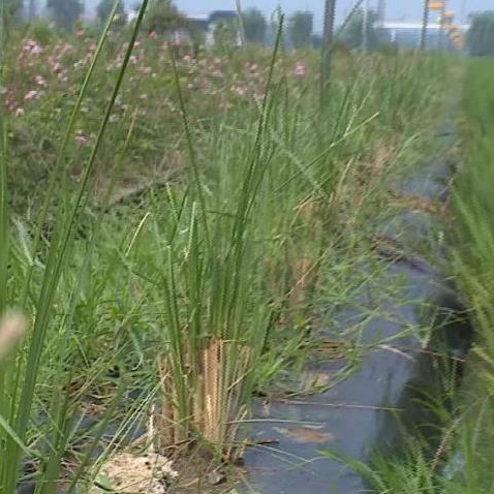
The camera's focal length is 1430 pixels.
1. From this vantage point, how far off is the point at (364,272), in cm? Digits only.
299.1
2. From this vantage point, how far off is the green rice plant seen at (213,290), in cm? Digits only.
215.7
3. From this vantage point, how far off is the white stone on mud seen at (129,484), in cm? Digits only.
191.3
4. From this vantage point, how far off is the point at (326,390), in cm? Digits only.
239.9
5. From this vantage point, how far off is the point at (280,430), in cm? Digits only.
224.1
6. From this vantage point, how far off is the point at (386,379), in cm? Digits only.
248.1
